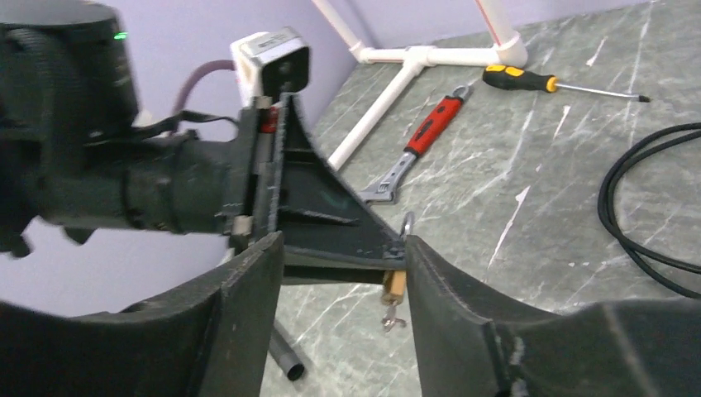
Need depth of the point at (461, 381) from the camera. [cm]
about 6.9 cm
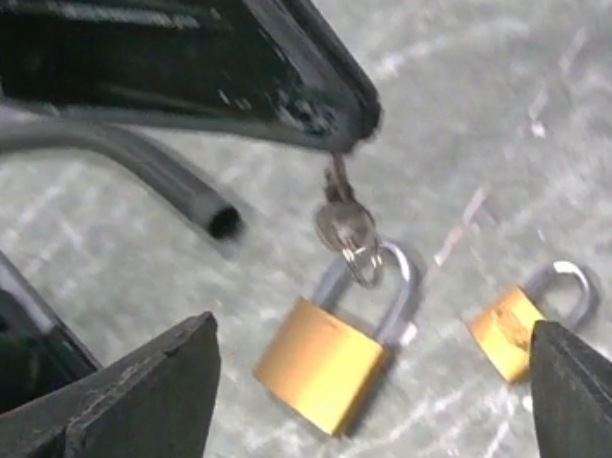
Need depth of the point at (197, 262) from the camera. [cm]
about 49.6 cm
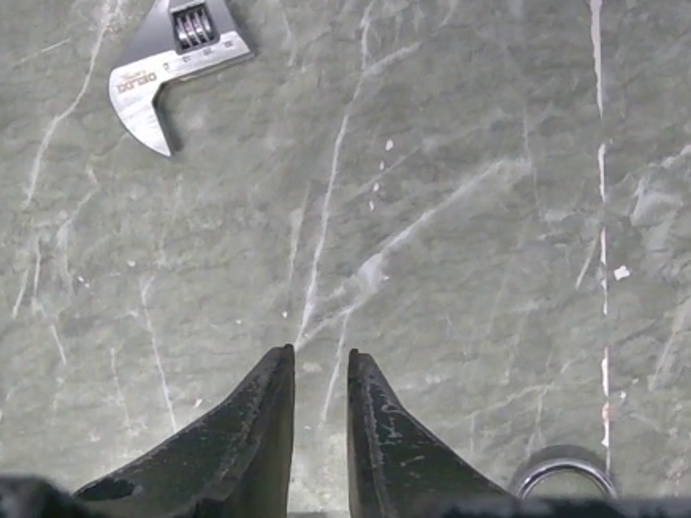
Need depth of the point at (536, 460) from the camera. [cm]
about 33.7 cm
